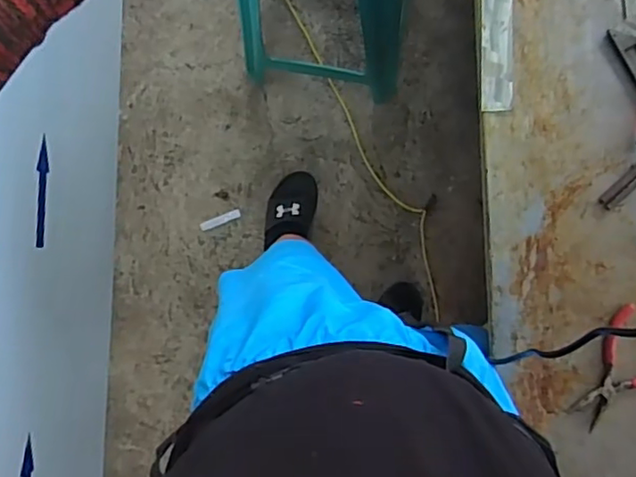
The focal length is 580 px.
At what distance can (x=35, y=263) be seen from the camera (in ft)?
4.037

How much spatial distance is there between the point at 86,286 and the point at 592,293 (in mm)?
1113

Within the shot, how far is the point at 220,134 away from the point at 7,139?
1.622 ft

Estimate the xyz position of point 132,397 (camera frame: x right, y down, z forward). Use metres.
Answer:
(-0.437, 0.376, 1.489)

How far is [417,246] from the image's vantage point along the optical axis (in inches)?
57.51

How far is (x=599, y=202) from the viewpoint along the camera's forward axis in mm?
700

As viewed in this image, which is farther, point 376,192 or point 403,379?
point 376,192

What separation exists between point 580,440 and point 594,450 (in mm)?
21

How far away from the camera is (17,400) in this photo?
1198 mm

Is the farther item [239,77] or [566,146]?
[239,77]

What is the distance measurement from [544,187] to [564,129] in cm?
7.7

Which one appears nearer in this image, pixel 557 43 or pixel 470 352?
pixel 470 352

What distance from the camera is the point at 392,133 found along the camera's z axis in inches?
56.75

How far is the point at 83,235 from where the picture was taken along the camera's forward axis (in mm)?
1378

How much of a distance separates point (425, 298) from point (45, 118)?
37.05 inches

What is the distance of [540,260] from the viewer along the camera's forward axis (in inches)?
27.79

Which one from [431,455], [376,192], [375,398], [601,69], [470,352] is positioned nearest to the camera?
[431,455]

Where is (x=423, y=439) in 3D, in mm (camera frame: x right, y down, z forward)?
(66, 123, 366)

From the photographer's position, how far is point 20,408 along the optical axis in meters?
1.208

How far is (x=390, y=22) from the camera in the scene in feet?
3.582

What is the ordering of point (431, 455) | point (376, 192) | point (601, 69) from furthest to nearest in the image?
point (376, 192)
point (601, 69)
point (431, 455)

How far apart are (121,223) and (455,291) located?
33.55 inches

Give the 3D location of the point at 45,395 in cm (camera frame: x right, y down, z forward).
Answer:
(-54.7, 31.4, 127.8)
